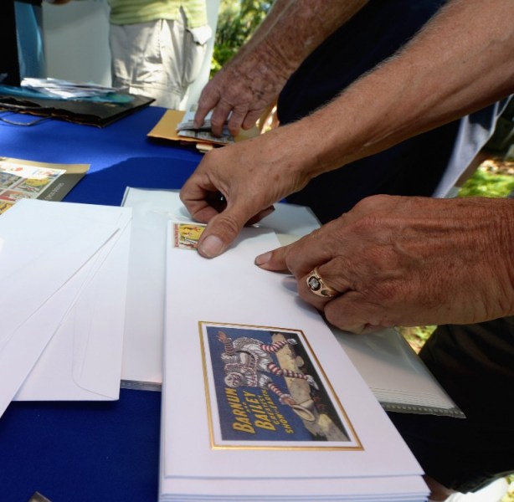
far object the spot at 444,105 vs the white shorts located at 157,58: the white shorts located at 157,58
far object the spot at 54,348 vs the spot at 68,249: the spot at 68,249
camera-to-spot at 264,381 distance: 0.535 m
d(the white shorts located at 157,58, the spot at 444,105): 1.558 m
